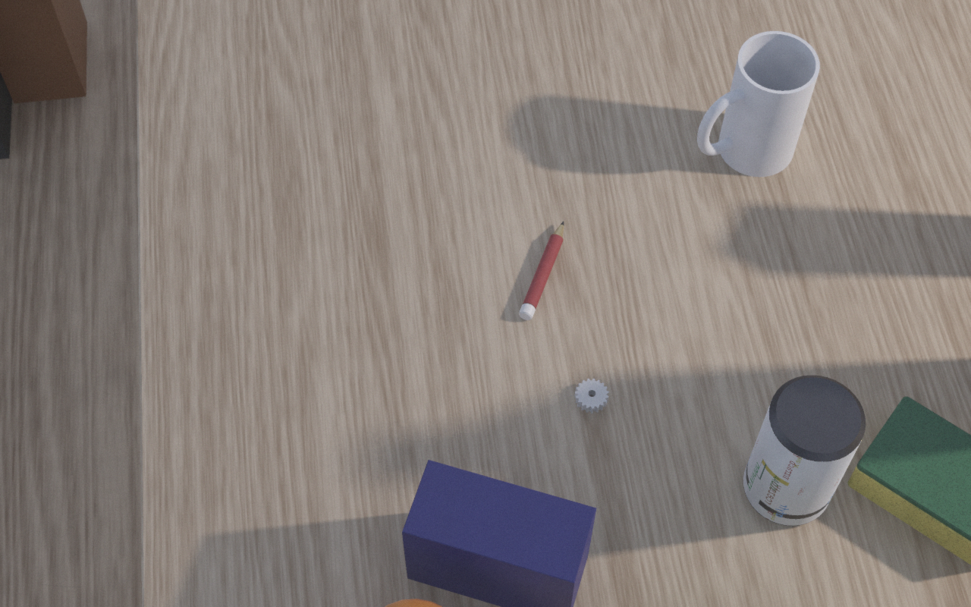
<question>Depth of the block at (495,539) from the viewer?
[a] 980 mm
[b] 642 mm</question>
<answer>[a]</answer>
<question>Let me know the depth of the can at (803,449).
[a] 981 mm
[b] 465 mm</question>
<answer>[a]</answer>
<question>How far is it from point (713,110) over to point (934,298)?
[a] 128 mm
[b] 37 mm
[c] 238 mm
[d] 69 mm</question>
<answer>[c]</answer>
<question>Please tell me the depth of point (274,237) as seen from the camera.
[a] 2069 mm
[b] 1213 mm</question>
<answer>[b]</answer>
<question>Identify the one closer to the camera: point (934,298) or point (9,456).
[a] point (9,456)
[b] point (934,298)</question>
<answer>[b]</answer>
<question>Looking at this photo, what's the depth of the gear at (589,400)?
[a] 747 mm
[b] 1127 mm</question>
<answer>[b]</answer>
<question>Camera-to-marker at (542,274) range?
[a] 347 mm
[b] 2183 mm
[c] 641 mm
[d] 1183 mm</question>
<answer>[d]</answer>
